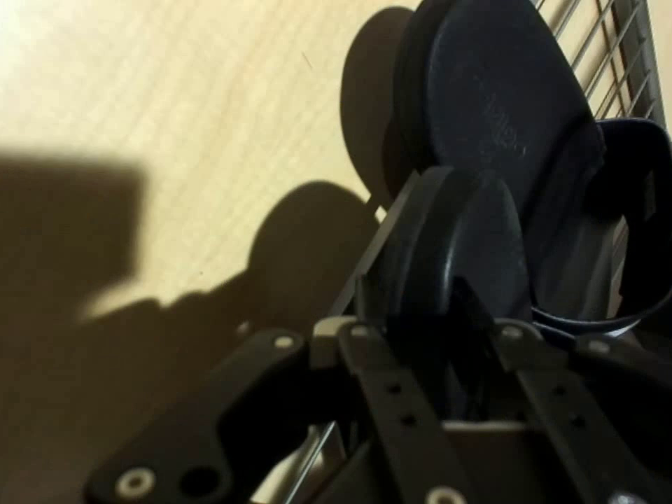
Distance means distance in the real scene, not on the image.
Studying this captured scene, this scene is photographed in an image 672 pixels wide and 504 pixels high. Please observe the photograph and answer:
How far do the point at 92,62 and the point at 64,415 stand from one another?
0.12 metres

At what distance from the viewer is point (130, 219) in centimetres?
18.0

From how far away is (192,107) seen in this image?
18.4 cm

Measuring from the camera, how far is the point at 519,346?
12.3 cm

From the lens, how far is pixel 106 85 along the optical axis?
0.16m

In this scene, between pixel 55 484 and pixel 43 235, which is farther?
pixel 55 484

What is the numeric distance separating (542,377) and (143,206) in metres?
0.14

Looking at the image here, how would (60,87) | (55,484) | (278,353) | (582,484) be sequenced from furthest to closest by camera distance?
(55,484) > (60,87) > (278,353) > (582,484)

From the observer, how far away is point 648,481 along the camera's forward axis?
7.5cm

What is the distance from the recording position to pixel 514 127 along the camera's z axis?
0.818ft

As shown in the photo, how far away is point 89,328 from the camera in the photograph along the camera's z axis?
0.18 meters

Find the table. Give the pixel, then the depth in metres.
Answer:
[212, 91], 0.188 metres

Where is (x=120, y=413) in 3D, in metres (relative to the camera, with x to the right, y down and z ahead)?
(-0.084, 0.063, 0.197)

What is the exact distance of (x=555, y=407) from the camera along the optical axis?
0.09 m

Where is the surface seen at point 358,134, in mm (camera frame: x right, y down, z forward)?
(11, -56, 244)

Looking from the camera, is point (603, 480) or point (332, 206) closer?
point (603, 480)

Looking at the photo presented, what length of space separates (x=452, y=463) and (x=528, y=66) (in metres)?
0.22
